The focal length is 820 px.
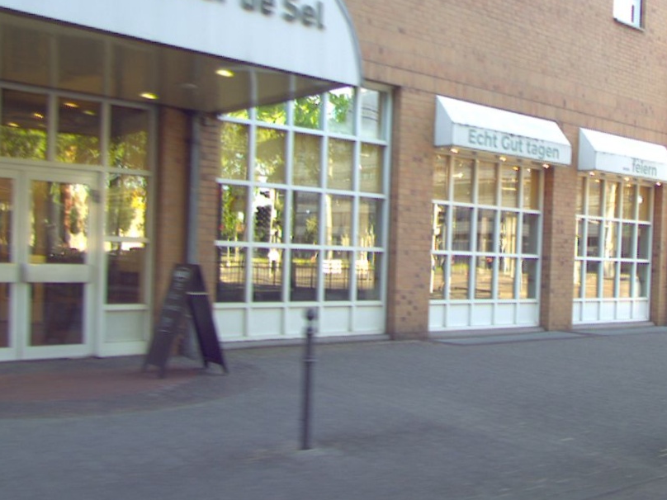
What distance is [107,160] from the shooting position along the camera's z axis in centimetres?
1201

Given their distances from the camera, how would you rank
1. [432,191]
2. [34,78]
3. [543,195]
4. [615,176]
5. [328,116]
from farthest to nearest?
[615,176]
[543,195]
[432,191]
[328,116]
[34,78]

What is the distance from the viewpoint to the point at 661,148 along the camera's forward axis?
55.1 feet

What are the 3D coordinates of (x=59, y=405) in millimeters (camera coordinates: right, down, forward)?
(-2291, 1257, 6962)

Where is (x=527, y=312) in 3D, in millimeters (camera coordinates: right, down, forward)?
(3562, 1094, 14791)

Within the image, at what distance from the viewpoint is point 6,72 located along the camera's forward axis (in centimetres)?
849

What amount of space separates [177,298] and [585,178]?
9866 mm

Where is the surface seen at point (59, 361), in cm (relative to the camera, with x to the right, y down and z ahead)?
(-306, 121, 934)

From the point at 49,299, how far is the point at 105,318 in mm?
1602

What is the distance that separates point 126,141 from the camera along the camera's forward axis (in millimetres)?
11543

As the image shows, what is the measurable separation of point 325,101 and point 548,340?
5009mm

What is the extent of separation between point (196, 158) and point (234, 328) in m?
2.25

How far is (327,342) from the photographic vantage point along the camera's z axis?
11.7m

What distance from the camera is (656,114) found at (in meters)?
16.9

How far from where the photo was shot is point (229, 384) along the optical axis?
8122 millimetres

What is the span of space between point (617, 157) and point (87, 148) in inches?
375

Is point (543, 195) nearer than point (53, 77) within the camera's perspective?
No

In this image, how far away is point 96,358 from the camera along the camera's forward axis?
963 cm

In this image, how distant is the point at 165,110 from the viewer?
10074 millimetres

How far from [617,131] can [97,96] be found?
10.4 m

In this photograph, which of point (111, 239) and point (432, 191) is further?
point (432, 191)

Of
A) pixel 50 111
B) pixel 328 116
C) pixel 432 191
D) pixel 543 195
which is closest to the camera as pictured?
pixel 50 111

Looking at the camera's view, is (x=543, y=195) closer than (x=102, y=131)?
No
